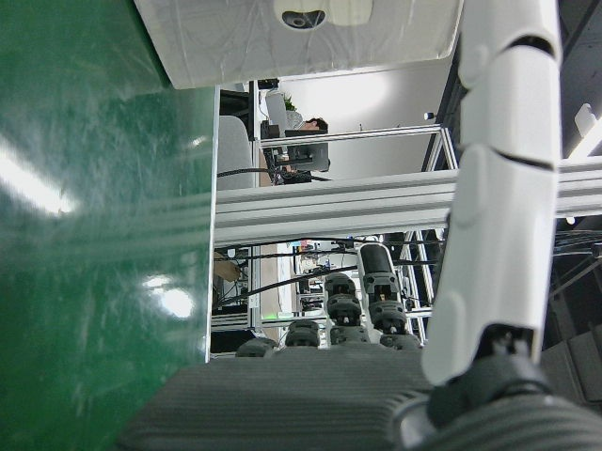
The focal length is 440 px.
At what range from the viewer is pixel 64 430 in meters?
0.130

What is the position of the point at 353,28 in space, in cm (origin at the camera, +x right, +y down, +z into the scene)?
(2.5, -9.9, 21.5)

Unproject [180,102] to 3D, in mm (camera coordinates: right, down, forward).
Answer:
(-80, -82, 285)

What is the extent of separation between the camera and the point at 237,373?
3.64 inches

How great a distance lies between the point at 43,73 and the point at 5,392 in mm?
89

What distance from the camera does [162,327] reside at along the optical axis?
0.747ft

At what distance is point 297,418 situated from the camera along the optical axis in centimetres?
7.8

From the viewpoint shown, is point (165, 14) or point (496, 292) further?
point (165, 14)

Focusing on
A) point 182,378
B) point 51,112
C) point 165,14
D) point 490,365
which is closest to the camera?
point 490,365

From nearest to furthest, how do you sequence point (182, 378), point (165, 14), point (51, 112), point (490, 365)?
point (490, 365), point (182, 378), point (51, 112), point (165, 14)

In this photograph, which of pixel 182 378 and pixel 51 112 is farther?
pixel 51 112

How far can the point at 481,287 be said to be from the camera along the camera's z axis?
0.219 feet

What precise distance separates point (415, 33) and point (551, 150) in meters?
0.169

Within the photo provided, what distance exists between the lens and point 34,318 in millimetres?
118

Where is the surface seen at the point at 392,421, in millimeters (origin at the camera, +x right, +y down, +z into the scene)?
(16, 33, 75)

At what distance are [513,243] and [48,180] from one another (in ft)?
0.410

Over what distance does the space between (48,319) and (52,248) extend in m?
0.021

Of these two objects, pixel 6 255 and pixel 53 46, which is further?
pixel 53 46

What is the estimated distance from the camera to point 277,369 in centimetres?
9.3

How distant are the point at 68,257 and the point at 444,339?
0.118 m

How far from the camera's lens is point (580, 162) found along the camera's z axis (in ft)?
1.671

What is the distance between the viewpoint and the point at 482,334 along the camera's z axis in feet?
0.216
